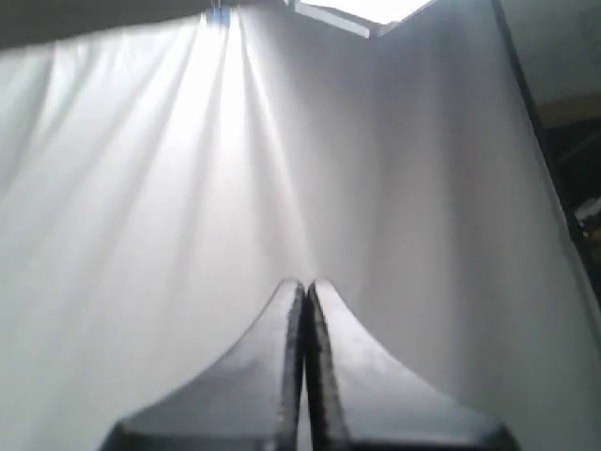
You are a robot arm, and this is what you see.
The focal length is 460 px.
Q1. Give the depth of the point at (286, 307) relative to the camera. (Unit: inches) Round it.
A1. 4 inches.

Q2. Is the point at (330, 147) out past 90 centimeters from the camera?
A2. No.

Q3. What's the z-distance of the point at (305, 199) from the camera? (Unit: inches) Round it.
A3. 18 inches.

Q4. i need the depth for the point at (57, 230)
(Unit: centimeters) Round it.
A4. 42 centimeters.

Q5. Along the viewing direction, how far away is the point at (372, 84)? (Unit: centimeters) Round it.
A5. 51 centimeters.

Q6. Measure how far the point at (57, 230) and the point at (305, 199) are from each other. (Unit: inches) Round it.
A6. 9 inches.

